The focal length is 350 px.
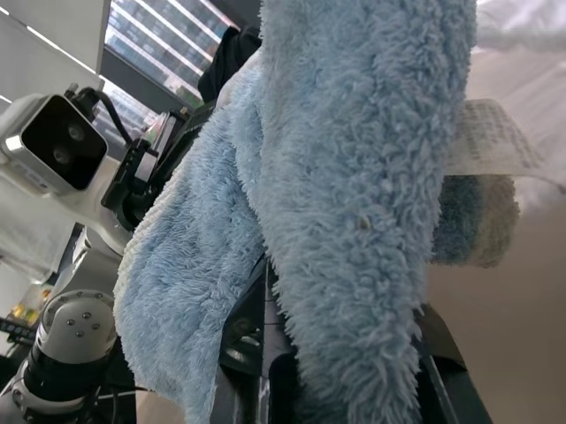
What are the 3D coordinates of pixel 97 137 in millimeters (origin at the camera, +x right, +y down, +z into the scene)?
(-99, -41, 187)

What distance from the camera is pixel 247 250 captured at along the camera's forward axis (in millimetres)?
91

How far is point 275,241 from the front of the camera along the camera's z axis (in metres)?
0.07

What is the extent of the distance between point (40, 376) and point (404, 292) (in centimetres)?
29.8

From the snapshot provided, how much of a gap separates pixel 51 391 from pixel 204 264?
25.0cm

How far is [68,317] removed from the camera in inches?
9.39

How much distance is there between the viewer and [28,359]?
255 millimetres

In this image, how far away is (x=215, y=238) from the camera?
3.97 inches

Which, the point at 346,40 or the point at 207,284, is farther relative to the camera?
the point at 207,284

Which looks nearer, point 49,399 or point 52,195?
point 52,195

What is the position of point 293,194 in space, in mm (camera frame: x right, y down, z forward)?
(3, -4, 74)

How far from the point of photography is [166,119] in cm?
20.0

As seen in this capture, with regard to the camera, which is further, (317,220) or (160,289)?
(160,289)

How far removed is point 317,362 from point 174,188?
0.08 m

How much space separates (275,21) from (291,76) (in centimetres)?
1.1

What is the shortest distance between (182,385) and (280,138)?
0.07m

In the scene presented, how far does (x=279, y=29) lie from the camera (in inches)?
2.64

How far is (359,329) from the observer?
0.06 metres

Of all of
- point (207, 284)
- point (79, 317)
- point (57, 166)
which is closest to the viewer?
point (207, 284)

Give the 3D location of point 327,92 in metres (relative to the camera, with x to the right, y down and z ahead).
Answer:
(0.008, -0.021, 0.061)

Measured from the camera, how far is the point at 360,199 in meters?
0.06

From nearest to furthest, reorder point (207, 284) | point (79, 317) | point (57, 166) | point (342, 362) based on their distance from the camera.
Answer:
point (342, 362)
point (207, 284)
point (57, 166)
point (79, 317)

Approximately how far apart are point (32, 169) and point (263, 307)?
159mm
